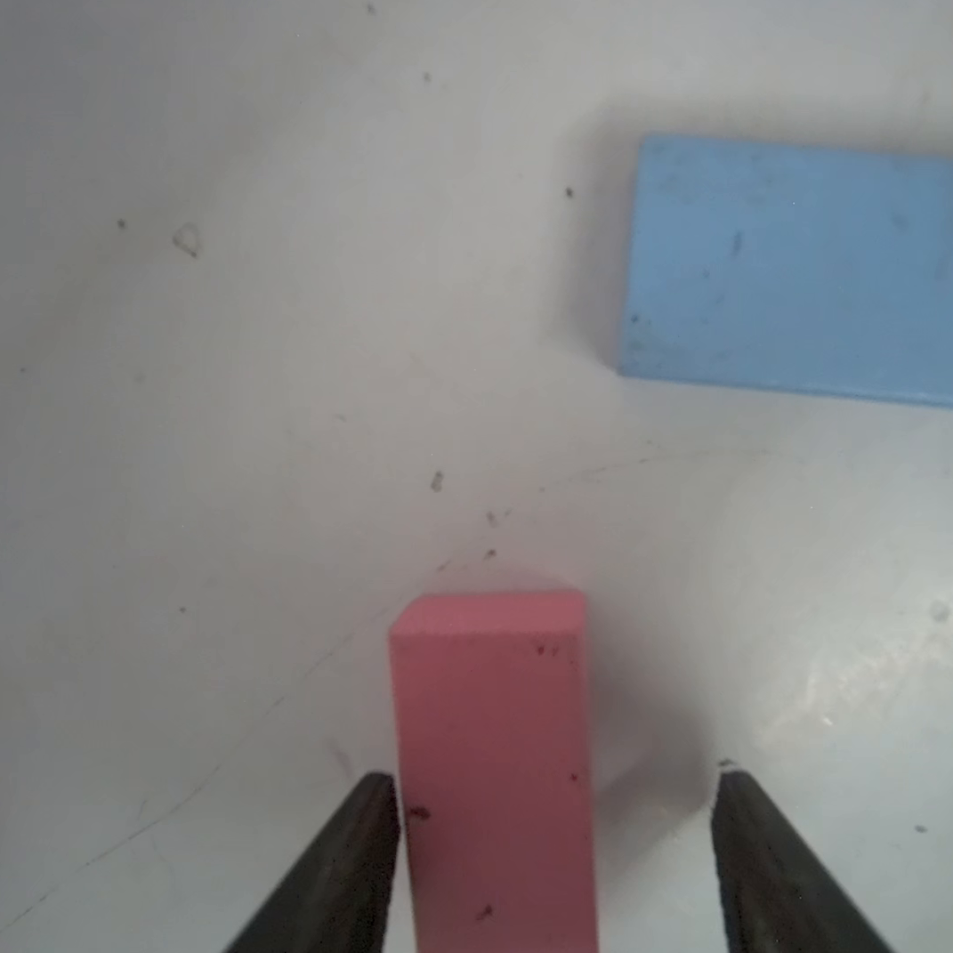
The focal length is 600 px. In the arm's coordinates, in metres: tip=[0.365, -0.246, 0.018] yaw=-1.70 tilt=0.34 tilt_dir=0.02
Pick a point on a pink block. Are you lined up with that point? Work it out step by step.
Pink block: at (487, 657)
Going straight down, the gripper lands at: (560, 810)
Gap right in the image ≈ -0.009 m
Gap up in the image ≈ 0.029 m
Image right, in the arm's axes = (cos(yaw), sin(yaw)) = (cos(-1.70), sin(-1.70)) = (-0.129, -0.992)
Image up, in the arm's axes = (-sin(yaw), cos(yaw)) = (0.992, -0.129)
Move = gap right × image right + gap up × image up = -0.009 × (-0.129, -0.992) + 0.029 × (0.992, -0.129) = (0.030, 0.005) m
Target = tip + move = (0.365, -0.246) + (0.030, 0.005) = (0.395, -0.241) m
Length of the move = √(0.030² + 0.005²) = 0.030 m
Lined up (within 0.02 m)? 0.030 ≥ 0.02, so no
